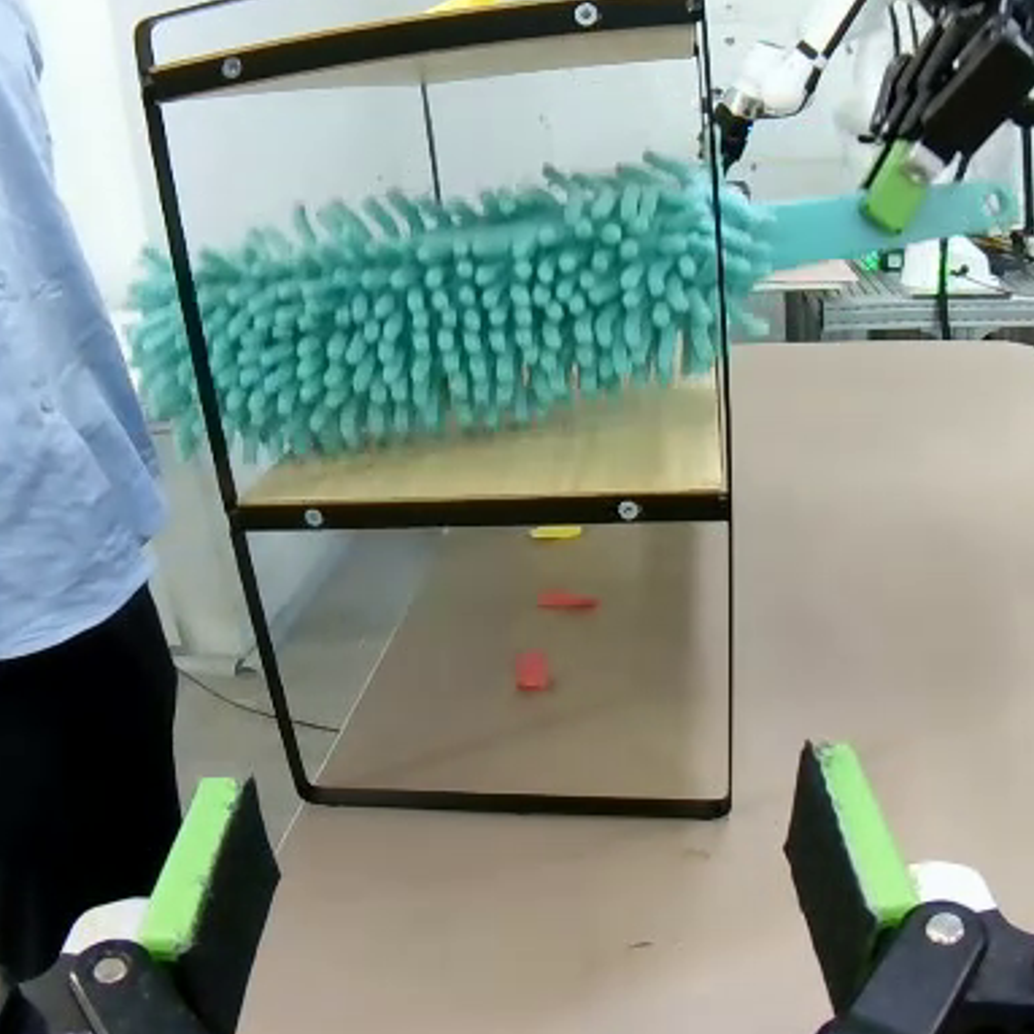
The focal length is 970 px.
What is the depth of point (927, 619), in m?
0.530
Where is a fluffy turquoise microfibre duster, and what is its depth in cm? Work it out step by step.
Pixel: (406, 319)
Edges: (524, 191), (557, 407)
Size in the image = √((557 − 524)² + (407 − 191)²) = 219 px
Real size ≈ 8.9 cm
Depth = focal length × real size / size in the image = 970 × 8.9 / 219 = 39.4 cm
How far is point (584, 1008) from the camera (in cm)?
33.1
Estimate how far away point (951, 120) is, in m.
0.332
